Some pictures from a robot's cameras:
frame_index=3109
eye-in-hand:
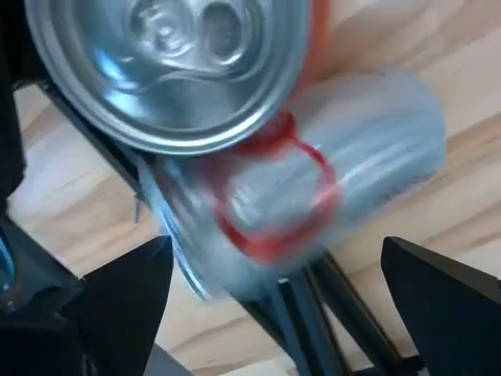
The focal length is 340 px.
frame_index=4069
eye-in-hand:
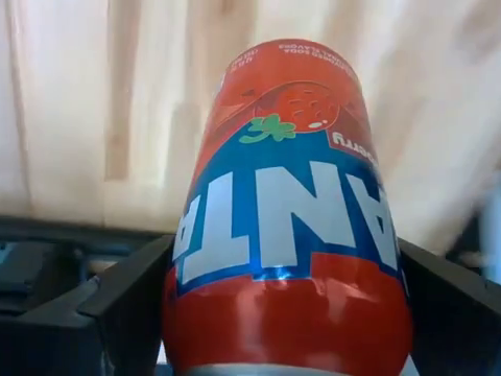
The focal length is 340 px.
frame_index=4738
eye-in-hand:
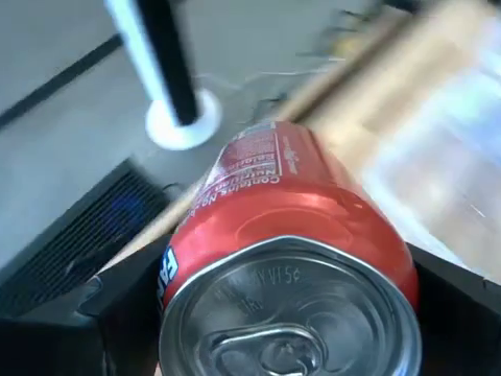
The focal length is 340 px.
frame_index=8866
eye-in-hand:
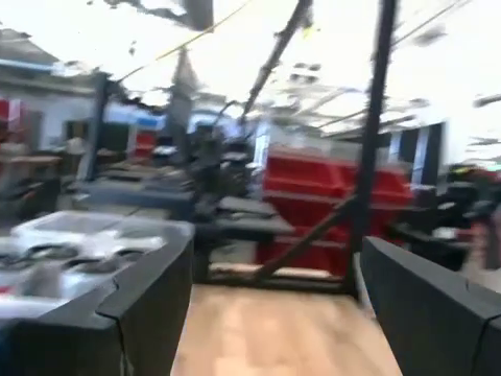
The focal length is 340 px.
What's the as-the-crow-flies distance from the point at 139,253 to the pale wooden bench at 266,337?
292 mm
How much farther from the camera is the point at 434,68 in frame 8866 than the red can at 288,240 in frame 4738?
3844 mm
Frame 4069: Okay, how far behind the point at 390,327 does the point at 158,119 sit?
168 mm
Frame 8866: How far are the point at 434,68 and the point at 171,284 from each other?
4616 mm
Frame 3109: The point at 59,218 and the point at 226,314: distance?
153 mm
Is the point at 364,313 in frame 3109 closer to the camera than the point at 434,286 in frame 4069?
No
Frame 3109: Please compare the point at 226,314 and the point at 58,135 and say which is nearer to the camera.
The point at 58,135
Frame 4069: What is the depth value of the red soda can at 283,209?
73 mm
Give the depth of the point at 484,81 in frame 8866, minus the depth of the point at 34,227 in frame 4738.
2533 mm
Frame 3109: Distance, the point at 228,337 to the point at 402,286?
242 mm
